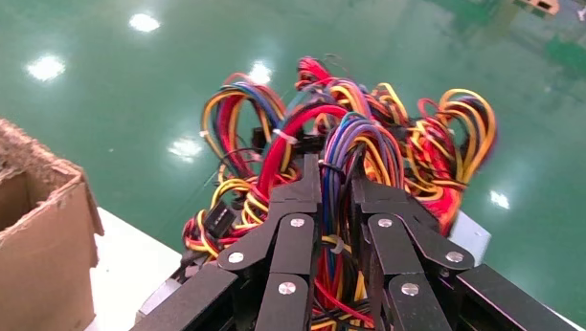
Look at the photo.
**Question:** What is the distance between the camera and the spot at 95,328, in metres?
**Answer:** 0.564 m

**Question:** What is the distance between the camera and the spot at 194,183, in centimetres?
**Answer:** 166.6 cm

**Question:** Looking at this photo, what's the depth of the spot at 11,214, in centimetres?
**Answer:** 42.1 cm

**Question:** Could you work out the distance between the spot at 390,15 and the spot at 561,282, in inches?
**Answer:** 100.8 in

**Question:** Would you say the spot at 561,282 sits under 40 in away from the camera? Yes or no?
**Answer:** No

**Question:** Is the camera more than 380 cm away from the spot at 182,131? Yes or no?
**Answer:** No

